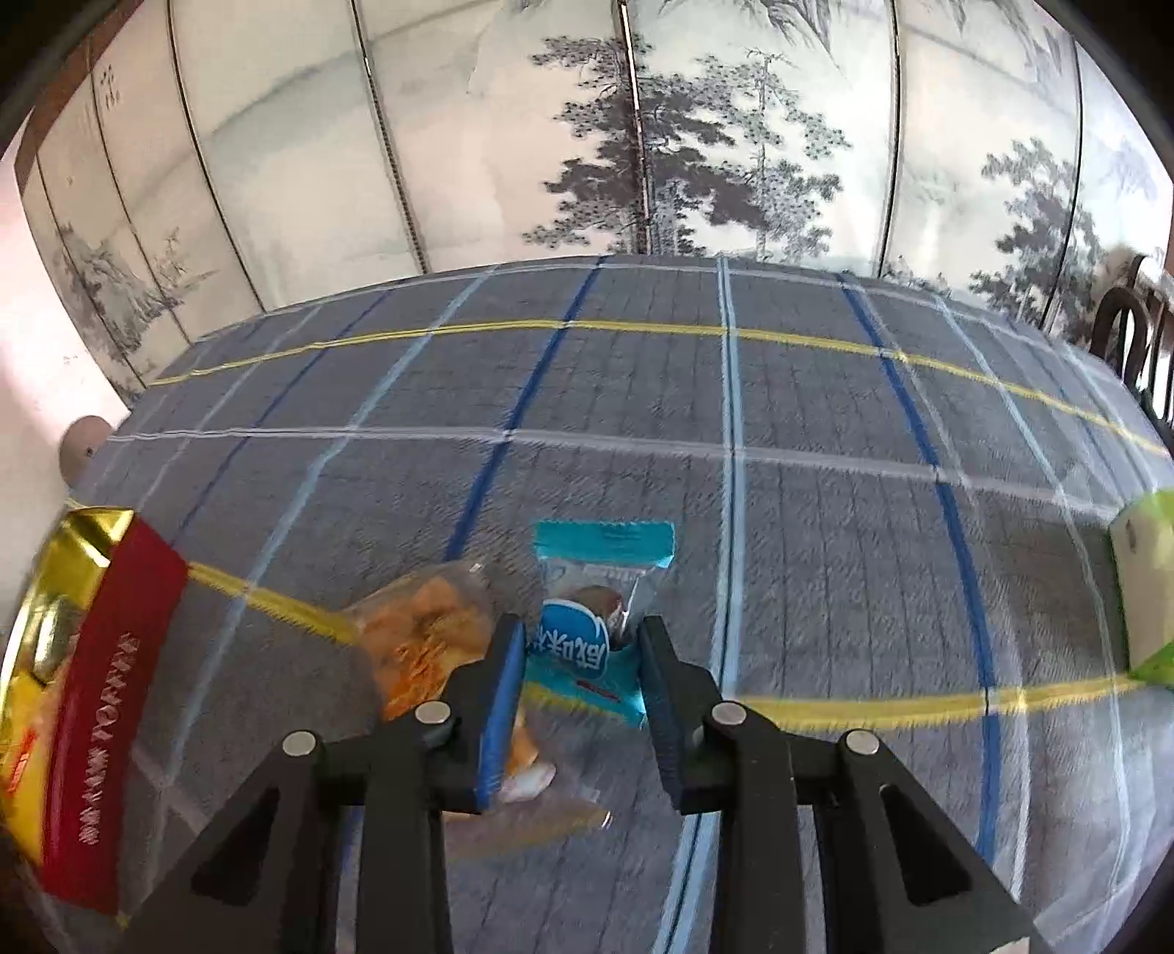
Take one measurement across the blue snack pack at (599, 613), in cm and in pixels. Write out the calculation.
Actual size ≈ 4.7 cm
Opposite edges: (594, 707), (605, 522)
Size in the image = sqrt((605 - 594)^2 + (707 - 522)^2) = 185 px
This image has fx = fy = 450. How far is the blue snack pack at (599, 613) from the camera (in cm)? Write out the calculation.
Distance = focal length * actual size / size in the image = 450 * 4.7 / 185 = 11.4 cm
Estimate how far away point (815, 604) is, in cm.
13.5
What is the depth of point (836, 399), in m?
0.20
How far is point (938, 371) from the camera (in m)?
0.21
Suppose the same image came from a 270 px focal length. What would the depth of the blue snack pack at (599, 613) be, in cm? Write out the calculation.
Distance = focal length * actual size / size in the image = 270 * 4.7 / 185 = 6.9 cm
